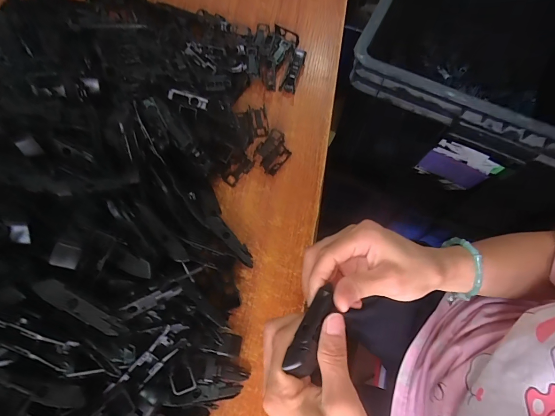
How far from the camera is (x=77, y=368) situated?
0.22 meters

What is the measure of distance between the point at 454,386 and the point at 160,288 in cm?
31.3

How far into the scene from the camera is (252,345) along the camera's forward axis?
0.958 ft

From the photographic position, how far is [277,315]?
0.30 metres

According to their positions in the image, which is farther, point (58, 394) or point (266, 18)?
point (266, 18)

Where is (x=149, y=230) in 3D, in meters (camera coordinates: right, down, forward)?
(-0.113, 0.020, 0.276)

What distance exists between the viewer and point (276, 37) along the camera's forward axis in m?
0.41

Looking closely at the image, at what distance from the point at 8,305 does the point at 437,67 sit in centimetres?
88.1

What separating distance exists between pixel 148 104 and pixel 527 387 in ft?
1.29

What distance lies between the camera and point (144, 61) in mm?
322

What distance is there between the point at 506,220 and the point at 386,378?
34.6cm

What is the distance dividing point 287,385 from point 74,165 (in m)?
0.26

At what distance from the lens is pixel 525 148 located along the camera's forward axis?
37.9 cm

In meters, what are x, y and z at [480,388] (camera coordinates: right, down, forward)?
(0.182, 0.162, 0.280)

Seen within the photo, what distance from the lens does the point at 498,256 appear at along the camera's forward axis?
303 mm

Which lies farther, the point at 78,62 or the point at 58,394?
the point at 78,62

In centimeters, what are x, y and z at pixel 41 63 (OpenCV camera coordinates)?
(-21.6, -13.2, 28.6)

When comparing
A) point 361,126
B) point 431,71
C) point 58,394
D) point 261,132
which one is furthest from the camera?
point 431,71

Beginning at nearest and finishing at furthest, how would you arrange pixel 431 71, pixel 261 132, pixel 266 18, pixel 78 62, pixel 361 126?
pixel 78 62 < pixel 261 132 < pixel 266 18 < pixel 361 126 < pixel 431 71

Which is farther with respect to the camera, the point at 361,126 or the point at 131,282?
the point at 361,126

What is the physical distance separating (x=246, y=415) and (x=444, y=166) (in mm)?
447

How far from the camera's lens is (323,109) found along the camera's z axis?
15.21 inches

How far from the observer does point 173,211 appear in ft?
0.98
